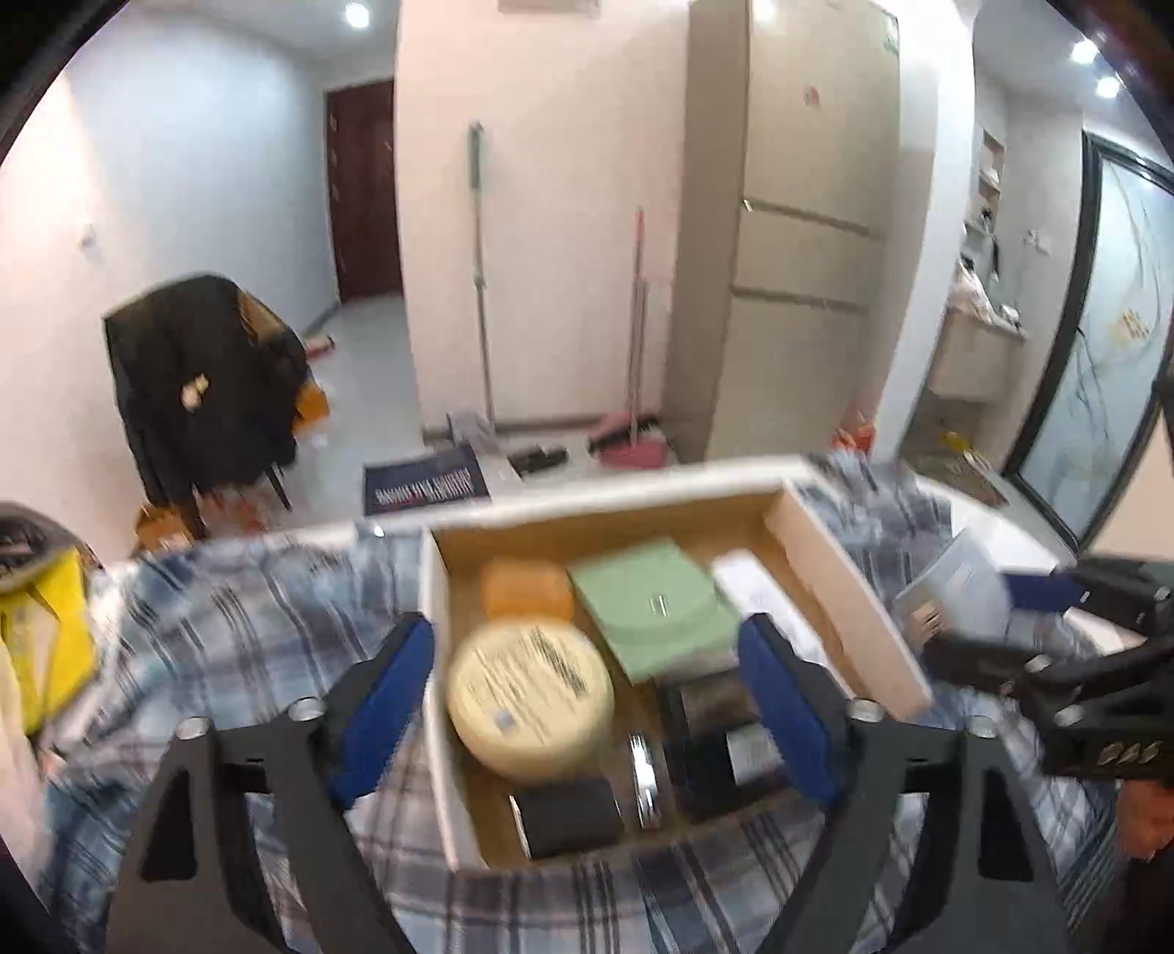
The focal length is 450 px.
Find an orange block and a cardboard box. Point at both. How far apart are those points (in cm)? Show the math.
Orange block: pixel (527, 588), depth ≈ 20.0 cm
Cardboard box: pixel (844, 588), depth ≈ 24.0 cm
Gap in the image plane ≈ 18.6 cm
Depth gap = 24.0 − 20.0 = 4.0 cm
Distance = √(gap in the image plane² + depth gap²) = √(18.6² + 4.0²) = 19.0 cm
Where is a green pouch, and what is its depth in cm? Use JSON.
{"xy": [650, 606], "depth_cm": 23.6}
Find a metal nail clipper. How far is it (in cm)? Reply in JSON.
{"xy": [644, 771], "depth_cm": 18.6}
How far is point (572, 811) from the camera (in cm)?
14.7
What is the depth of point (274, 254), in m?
2.182
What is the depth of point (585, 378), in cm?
165.7
